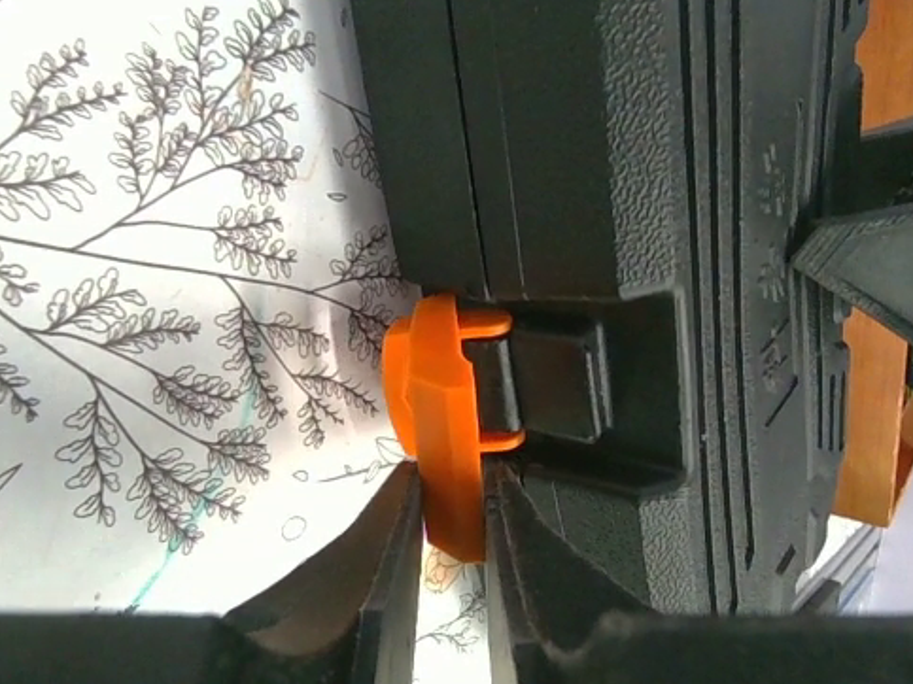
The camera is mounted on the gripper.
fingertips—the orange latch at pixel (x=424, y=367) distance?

31 mm.

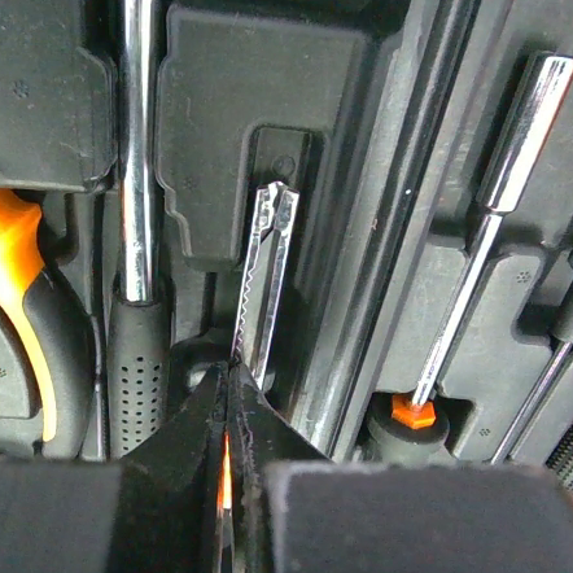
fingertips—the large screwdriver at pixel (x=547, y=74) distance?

105 mm.

